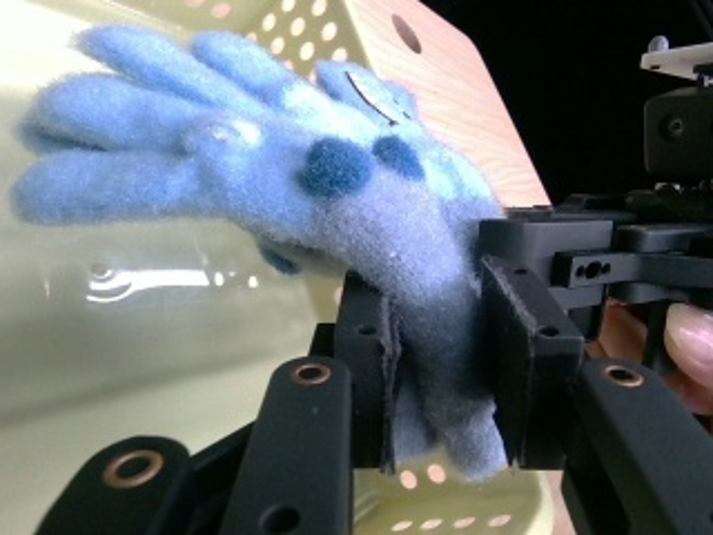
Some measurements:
The distance from the camera to the point at 65,183 is 82 mm.
The camera sees the point at 3,458 at a depth of 145 mm.
The distance from the camera to the point at 12,409 comes out to 151 mm.
The distance between the lens and the glove at pixel 290,190 is 87 mm.
From the lens, the point at 243,386 is about 208 mm away.
The Euclidean distance from the point at 553,255 to the glove at pixel 290,190 measures 76 mm.
